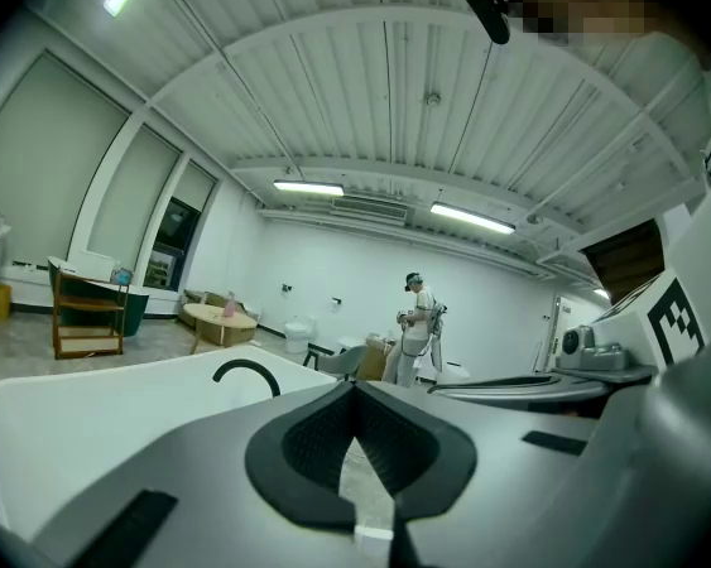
Which sits closer to the camera, the surface at (303, 290) or the surface at (210, 235), in this frame? Tell me briefly.
The surface at (210, 235).
Q: distance between the surface at (313, 264) and the surface at (296, 303)? Tell me briefly.
2.8 feet or so.
Taking depth into account, what's the distance between the surface at (303, 290) and the surface at (210, 235)? Tell me briefly.
approx 6.6 feet
Can you measure the surface at (178, 328) to the surface at (253, 375)? Tell me briefly.
Roughly 7.0 feet in a straight line.
The surface at (296, 303) — depth? Answer in a sentence.
It's 12.1 feet away.
